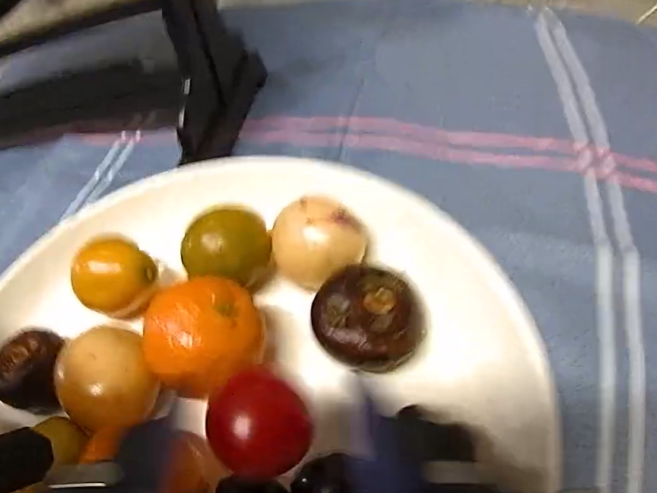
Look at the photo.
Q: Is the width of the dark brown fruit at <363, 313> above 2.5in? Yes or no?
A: no
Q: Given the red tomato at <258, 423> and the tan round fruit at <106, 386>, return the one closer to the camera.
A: Between the red tomato at <258, 423> and the tan round fruit at <106, 386>, the lens is nearest to the red tomato.
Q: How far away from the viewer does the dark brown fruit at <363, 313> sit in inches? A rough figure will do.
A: In this image, the depth of the dark brown fruit at <363, 313> is roughly 7in.
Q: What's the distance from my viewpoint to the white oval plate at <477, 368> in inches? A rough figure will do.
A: From the lens, the white oval plate at <477, 368> is about 6in away.
